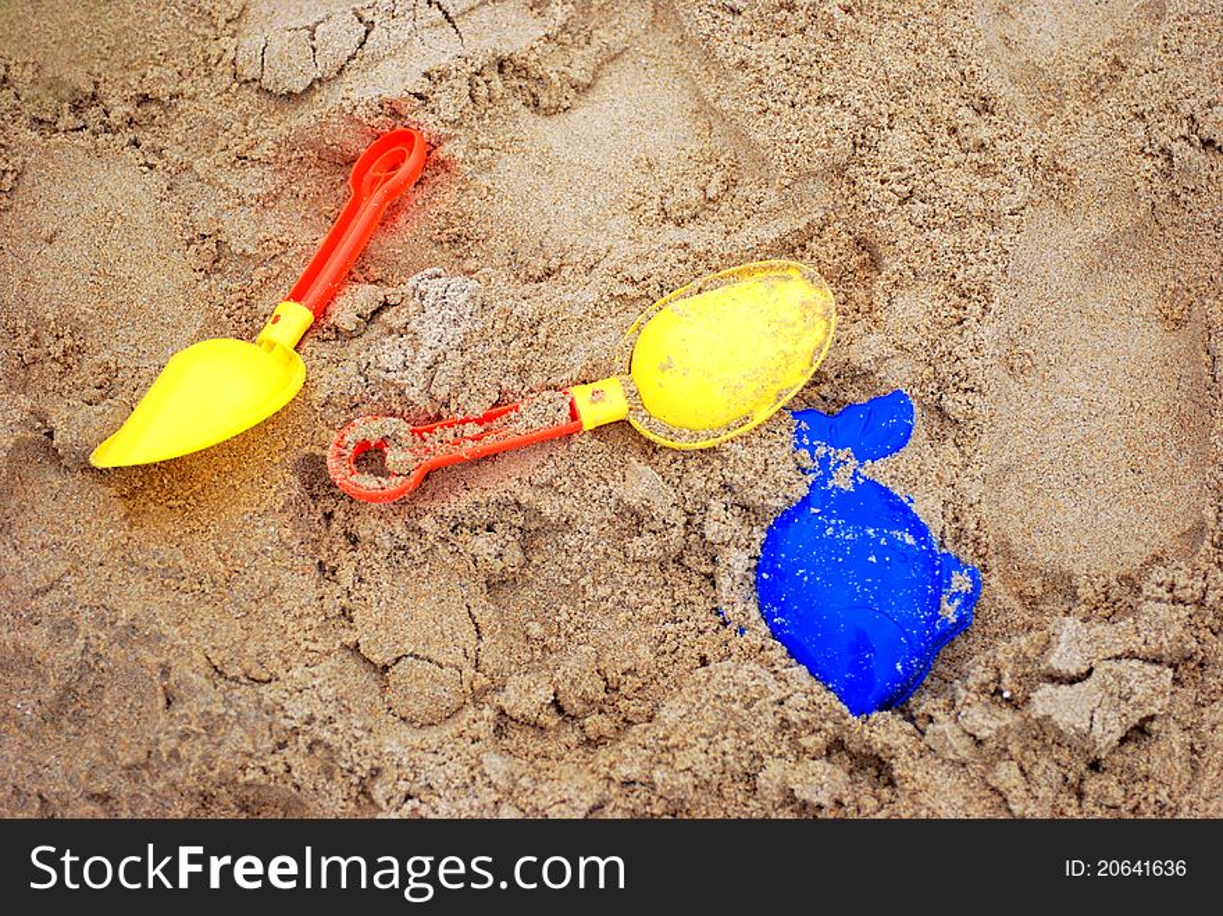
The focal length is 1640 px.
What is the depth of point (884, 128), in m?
0.675
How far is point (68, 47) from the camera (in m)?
0.702
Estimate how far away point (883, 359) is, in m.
0.650
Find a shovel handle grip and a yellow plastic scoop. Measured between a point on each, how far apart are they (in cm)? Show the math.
Shovel handle grip: pixel (438, 445), depth ≈ 62.3 cm
Yellow plastic scoop: pixel (658, 391), depth ≈ 63.1 cm
Offset in the image plane ≈ 8.6 cm
Depth offset = 63.1 - 62.3 = 0.8 cm
Distance = sqrt(offset in the image plane^2 + depth offset^2) = sqrt(8.6^2 + 0.8^2) = 8.6 cm
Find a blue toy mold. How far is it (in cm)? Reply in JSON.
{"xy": [862, 566], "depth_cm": 62.5}
